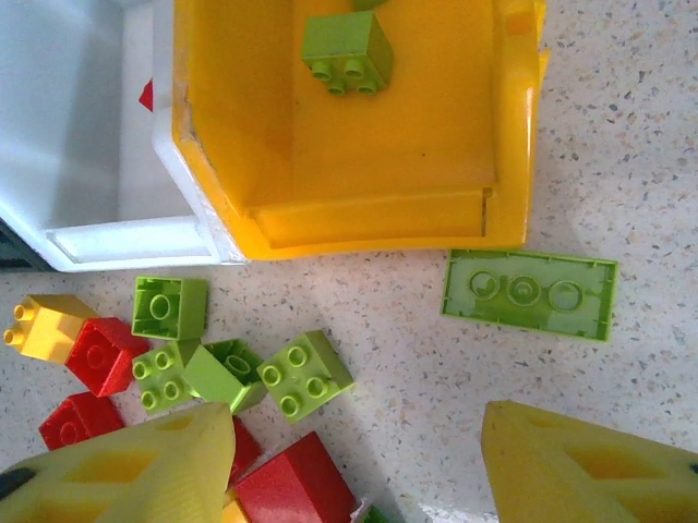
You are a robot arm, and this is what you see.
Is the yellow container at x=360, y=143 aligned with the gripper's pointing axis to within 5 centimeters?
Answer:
yes
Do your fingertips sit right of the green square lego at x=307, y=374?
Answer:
yes
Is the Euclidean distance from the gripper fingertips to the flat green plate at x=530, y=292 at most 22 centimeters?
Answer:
yes
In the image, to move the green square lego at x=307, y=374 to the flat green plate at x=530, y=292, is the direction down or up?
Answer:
up
